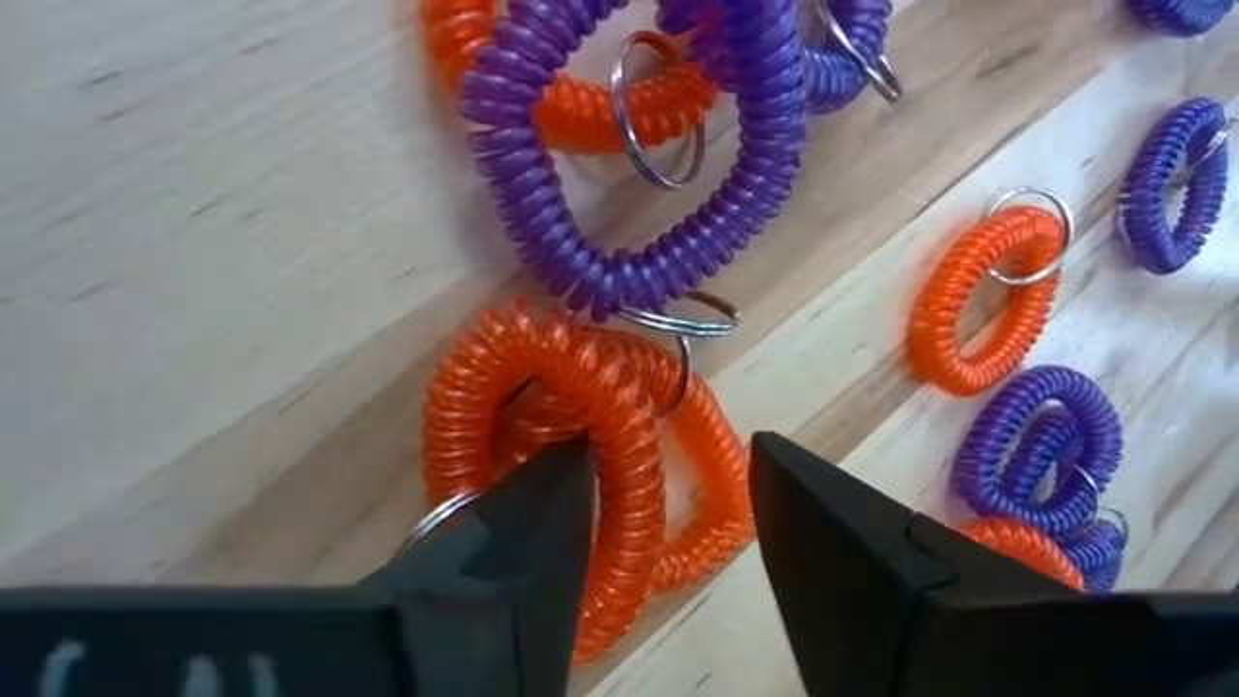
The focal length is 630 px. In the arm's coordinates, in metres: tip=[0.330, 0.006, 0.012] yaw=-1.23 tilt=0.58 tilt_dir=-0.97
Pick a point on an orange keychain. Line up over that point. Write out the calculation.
Orange keychain: pixel (651, 475)
Where the gripper would land: (668, 456)
Error right in the image ~ -0.010 m
Error up in the image ~ 0.001 m
Image right, in the arm's axes = (cos(yaw), sin(yaw)) = (cos(-1.23), sin(-1.23)) = (0.334, -0.942)
Image up, in the arm's axes = (-sin(yaw), cos(yaw)) = (0.942, 0.334)
Move = error right * image right + error up * image up = -0.010 * (0.334, -0.942) + 0.001 * (0.942, 0.334) = (-0.002, 0.010) m
New position = tip + move = (0.330, 0.006) + (-0.002, 0.010) = (0.328, 0.016) m
Length of the move = sqrt((-0.002)**2 + 0.010**2) = 0.010 m
Lined up before the move (within 0.02 m)? 0.010 < 0.02, so yes
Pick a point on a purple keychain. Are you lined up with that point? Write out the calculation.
Purple keychain: pixel (746, 184)
Where the gripper would land: (668, 456)
Error right in the image ~ 0.001 m
Error up in the image ~ 0.046 m
Image right, in the arm's axes = (cos(yaw), sin(yaw)) = (cos(-1.23), sin(-1.23)) = (0.334, -0.942)
Image up, in the arm's axes = (-sin(yaw), cos(yaw)) = (0.942, 0.334)
Move = error right * image right + error up * image up = 0.001 * (0.334, -0.942) + 0.046 * (0.942, 0.334) = (0.044, 0.014) m
New position = tip + move = (0.330, 0.006) + (0.044, 0.014) = (0.374, 0.020) m
Length of the move = sqrt(0.044**2 + 0.014**2) = 0.046 m
Lined up (within 0.02 m)? 0.046 >= 0.02, so no
